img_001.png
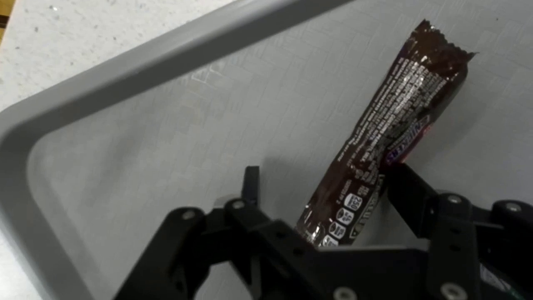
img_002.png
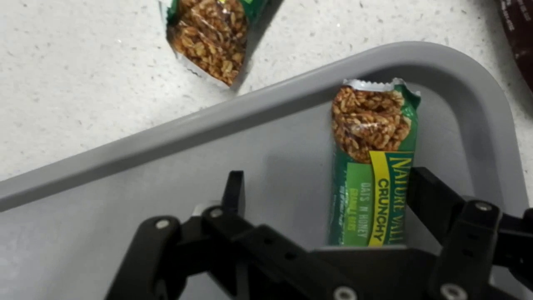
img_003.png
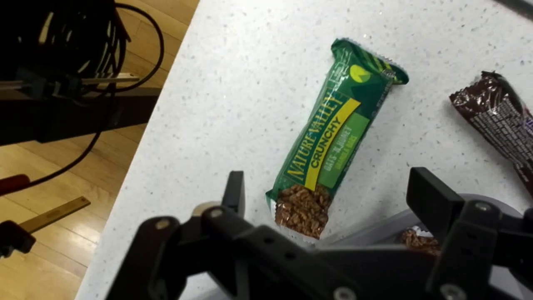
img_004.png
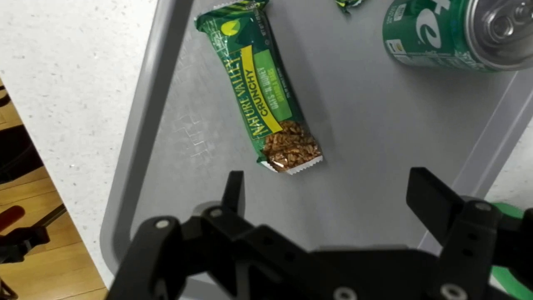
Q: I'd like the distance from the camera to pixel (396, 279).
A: roughly 0.081 metres
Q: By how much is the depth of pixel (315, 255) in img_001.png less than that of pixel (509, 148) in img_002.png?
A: 0.078 metres
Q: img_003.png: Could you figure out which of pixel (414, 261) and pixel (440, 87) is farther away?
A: pixel (440, 87)
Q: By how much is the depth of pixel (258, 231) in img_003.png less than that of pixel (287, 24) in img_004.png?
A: 0.141 metres
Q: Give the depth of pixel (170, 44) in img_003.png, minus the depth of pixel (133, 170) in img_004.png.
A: 0.847 metres
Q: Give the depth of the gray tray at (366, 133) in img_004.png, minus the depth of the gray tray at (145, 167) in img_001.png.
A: 0.071 metres
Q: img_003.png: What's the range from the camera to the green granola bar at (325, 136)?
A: roughly 0.201 metres
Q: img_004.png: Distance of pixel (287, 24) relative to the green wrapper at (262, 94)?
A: roughly 0.060 metres
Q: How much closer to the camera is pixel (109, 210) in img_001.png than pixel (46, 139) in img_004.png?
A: 0.054 metres
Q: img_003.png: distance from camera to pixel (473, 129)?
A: roughly 0.216 metres
